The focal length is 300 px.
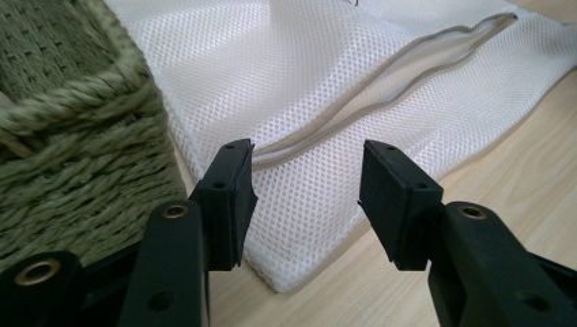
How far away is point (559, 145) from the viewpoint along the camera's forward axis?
244mm

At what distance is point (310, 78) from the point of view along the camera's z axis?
0.22m

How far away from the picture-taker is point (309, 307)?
16.0 centimetres

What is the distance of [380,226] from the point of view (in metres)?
0.10

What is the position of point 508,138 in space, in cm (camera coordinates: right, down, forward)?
(18.0, -2.1, 24.0)

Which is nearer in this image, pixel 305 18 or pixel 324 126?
pixel 324 126

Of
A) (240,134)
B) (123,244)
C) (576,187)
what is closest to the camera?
(123,244)

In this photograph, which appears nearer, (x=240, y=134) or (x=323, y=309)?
(x=323, y=309)

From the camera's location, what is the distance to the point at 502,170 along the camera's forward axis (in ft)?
0.73

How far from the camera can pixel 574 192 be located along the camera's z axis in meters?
0.22

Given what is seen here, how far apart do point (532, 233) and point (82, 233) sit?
260 millimetres

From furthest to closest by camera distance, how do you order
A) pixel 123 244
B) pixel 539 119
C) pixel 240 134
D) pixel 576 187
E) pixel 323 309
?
pixel 539 119
pixel 576 187
pixel 240 134
pixel 323 309
pixel 123 244

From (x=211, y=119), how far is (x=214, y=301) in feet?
0.39

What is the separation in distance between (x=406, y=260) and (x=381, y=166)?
2.9 centimetres

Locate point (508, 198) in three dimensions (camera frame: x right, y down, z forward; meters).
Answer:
(0.159, 0.025, 0.212)

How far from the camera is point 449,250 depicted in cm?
6.8

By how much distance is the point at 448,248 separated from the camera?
2.72 inches

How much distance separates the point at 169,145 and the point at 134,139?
1.5 centimetres

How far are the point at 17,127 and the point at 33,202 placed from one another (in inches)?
1.15

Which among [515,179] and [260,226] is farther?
[515,179]

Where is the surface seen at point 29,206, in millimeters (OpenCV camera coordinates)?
(-74, 12, 84)

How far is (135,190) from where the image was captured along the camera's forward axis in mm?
110

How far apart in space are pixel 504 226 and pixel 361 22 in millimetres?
205
